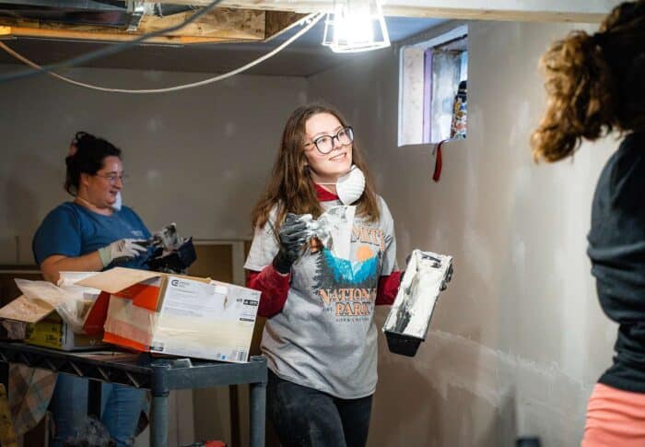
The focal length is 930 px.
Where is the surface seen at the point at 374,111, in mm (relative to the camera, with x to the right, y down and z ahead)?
(256, -553, 4559)

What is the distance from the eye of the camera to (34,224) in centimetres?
502

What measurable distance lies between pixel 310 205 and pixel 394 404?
1732mm

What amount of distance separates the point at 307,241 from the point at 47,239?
1.36m

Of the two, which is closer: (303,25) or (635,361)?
(635,361)

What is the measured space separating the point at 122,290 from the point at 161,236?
1.10 m

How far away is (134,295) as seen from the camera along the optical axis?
8.11ft

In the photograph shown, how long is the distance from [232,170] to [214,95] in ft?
1.44

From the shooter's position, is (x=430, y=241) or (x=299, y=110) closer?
(x=299, y=110)

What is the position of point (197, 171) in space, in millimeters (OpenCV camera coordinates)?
(-713, -295, 5293)

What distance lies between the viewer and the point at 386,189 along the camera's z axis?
440 cm

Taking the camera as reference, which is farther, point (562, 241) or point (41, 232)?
point (41, 232)

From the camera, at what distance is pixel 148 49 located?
14.7ft

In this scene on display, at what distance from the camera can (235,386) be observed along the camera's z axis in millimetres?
5074

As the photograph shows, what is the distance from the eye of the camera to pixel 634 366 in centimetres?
161

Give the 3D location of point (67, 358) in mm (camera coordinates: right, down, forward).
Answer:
(-727, 384, 2645)

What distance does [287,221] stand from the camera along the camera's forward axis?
103 inches

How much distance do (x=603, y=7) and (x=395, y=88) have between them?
1.84 metres

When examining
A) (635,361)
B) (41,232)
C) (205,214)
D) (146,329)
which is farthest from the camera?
(205,214)

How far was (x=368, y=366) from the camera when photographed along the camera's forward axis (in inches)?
110

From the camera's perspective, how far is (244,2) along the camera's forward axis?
243cm

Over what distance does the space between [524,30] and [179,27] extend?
5.62 ft

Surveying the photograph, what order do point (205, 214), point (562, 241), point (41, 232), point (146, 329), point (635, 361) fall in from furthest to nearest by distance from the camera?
point (205, 214) > point (41, 232) > point (562, 241) > point (146, 329) > point (635, 361)
